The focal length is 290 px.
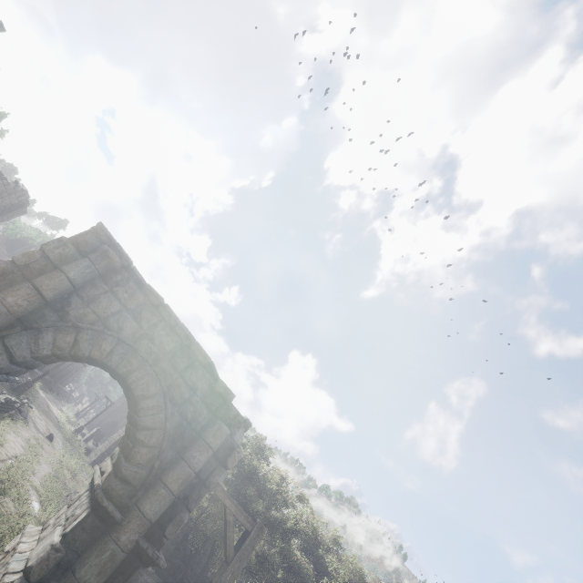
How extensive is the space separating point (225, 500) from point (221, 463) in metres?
2.02

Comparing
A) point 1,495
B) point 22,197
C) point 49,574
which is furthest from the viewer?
point 22,197

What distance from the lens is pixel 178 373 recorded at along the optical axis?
8.12 meters

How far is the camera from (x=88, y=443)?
32.9 metres

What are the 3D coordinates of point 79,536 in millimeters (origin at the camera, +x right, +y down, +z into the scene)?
(-4507, 5224, 6203)

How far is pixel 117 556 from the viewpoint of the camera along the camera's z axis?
6.21 metres

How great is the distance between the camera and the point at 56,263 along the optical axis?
7250mm

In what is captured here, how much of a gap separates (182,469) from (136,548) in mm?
1714

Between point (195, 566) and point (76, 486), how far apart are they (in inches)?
455

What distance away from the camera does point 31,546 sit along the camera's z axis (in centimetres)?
666

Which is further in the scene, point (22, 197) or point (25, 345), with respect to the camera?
point (22, 197)

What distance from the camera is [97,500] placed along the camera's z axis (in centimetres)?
630

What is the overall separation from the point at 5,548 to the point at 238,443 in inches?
233

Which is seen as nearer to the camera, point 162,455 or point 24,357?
point 24,357

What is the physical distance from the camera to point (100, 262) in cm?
754

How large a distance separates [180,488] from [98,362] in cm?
377

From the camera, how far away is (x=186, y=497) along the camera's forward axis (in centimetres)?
744

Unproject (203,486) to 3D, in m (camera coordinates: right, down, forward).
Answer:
(-2.33, 5.17, 7.72)

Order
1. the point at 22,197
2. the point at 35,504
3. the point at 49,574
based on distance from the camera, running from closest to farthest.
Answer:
1. the point at 49,574
2. the point at 35,504
3. the point at 22,197

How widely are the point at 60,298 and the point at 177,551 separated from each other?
23430 mm

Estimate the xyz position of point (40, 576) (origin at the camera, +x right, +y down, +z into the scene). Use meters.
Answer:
(-4.90, 5.56, 5.70)

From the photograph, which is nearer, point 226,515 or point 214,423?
point 226,515

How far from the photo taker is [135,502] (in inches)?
267
